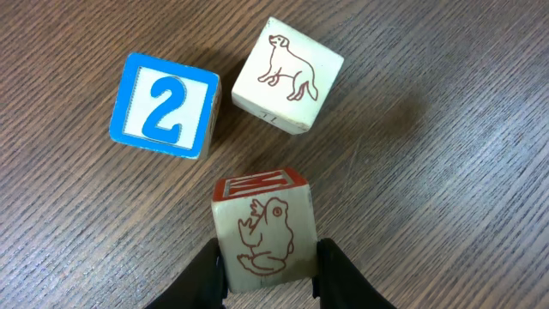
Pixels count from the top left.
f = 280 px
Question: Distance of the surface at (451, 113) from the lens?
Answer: The camera is 5.4 inches from the surface at (451, 113).

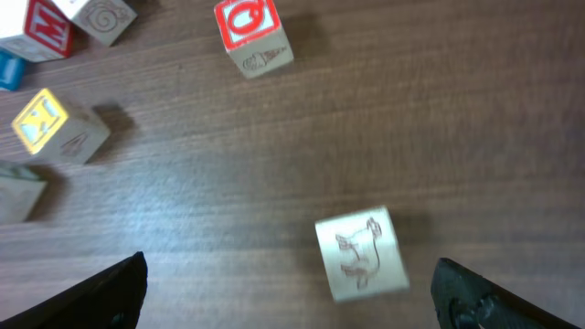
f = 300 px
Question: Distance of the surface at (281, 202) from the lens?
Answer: The camera is 6.1 inches from the surface at (281, 202).

